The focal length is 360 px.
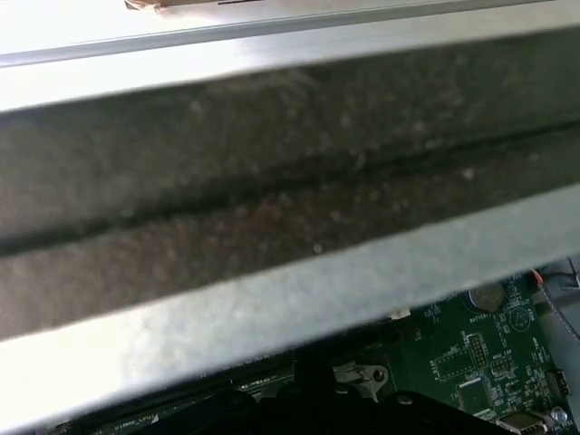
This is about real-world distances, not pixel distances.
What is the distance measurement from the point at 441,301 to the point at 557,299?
90mm

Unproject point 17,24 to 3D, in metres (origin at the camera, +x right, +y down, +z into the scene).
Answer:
(-0.145, -0.105, 0.189)

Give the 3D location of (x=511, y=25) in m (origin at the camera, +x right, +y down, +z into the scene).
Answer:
(0.157, -0.139, 0.251)

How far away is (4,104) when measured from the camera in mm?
183

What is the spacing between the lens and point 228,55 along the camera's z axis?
8.21 inches

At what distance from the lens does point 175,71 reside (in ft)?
0.660

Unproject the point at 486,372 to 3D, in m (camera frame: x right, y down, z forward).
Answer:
(0.100, 0.077, 0.181)

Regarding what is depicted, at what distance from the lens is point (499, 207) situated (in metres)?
0.027

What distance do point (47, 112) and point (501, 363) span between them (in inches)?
8.62

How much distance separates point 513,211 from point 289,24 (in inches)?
8.96

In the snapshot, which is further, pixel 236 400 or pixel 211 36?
pixel 211 36

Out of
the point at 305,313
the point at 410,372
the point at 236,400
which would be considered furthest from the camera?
the point at 410,372

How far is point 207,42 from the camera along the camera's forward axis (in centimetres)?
20.8

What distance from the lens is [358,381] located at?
0.543ft

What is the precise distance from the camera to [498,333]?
0.186 meters

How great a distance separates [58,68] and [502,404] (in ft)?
0.955

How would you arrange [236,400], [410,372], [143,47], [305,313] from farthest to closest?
1. [143,47]
2. [410,372]
3. [236,400]
4. [305,313]

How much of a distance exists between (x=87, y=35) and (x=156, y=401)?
192mm

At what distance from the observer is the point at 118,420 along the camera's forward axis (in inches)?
5.88

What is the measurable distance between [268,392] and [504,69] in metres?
0.163

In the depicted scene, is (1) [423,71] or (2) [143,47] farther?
(2) [143,47]

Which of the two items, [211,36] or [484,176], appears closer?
[484,176]

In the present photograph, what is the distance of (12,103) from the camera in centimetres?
18.4
